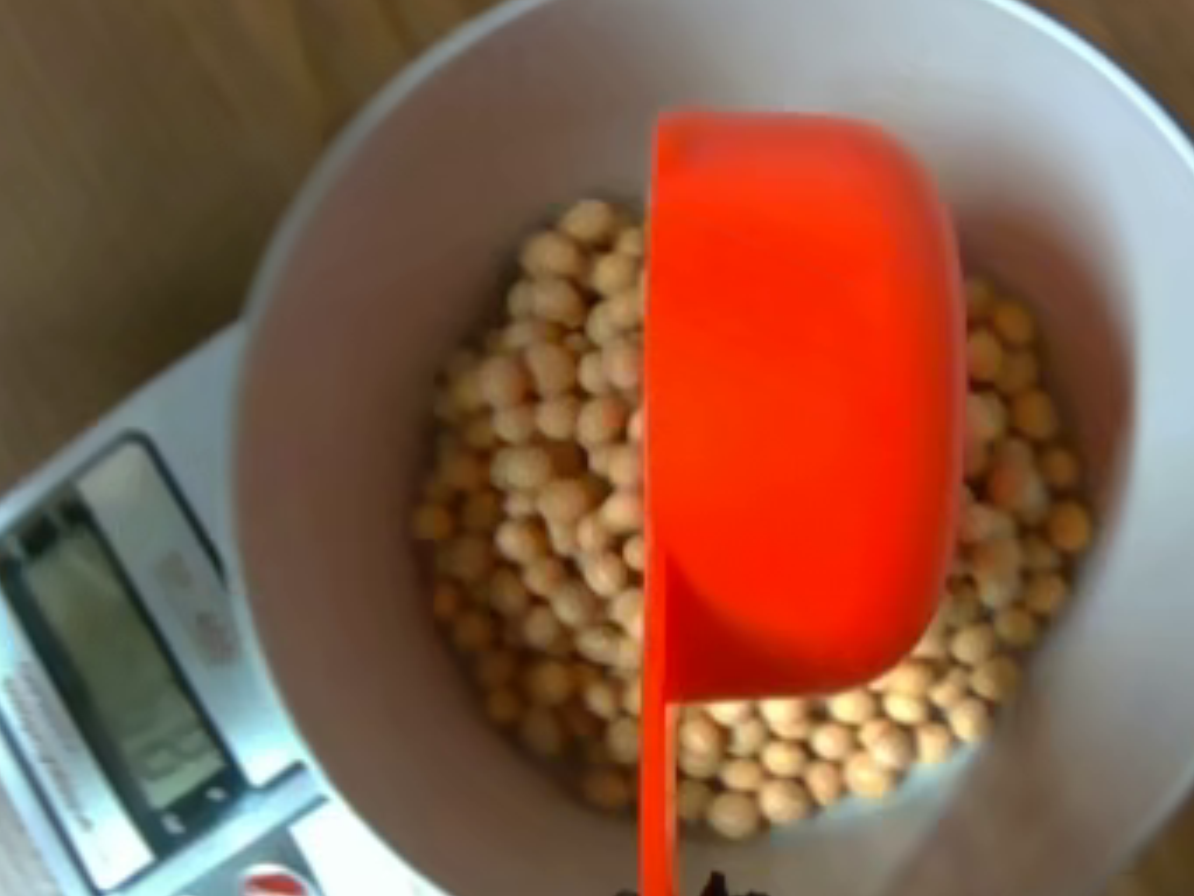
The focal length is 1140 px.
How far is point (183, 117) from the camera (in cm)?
22.2
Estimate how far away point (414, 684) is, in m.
0.151
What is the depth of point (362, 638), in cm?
14.6
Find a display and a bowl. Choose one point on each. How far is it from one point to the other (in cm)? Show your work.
Display: pixel (141, 701), depth: about 20.1 cm
Bowl: pixel (505, 131), depth: about 14.2 cm
Gap in the image plane: about 10.5 cm
Depth gap = 20.1 - 14.2 = 5.9 cm
Total distance = sqrt(gap in the image plane^2 + depth gap^2) = sqrt(10.5^2 + 5.9^2) = 12.0 cm
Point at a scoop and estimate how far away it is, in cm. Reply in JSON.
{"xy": [803, 299], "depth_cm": 9.5}
